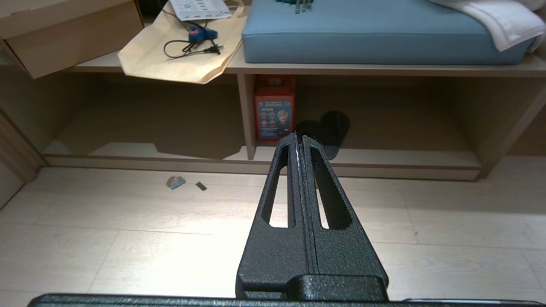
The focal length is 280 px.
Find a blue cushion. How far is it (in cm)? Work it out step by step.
Location: (353, 31)
Opposite edges: (242, 32), (488, 32)
Apparent size = 488 - 242 = 246 px
True size ≈ 60.3 cm
Distance from the camera = focal length × true size / apparent size = 280 × 60.3 / 246 = 68.6 cm
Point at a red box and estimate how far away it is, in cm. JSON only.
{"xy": [275, 85], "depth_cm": 98.1}
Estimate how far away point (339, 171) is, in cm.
99.8
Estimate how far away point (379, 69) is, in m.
0.727
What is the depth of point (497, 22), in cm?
66.0
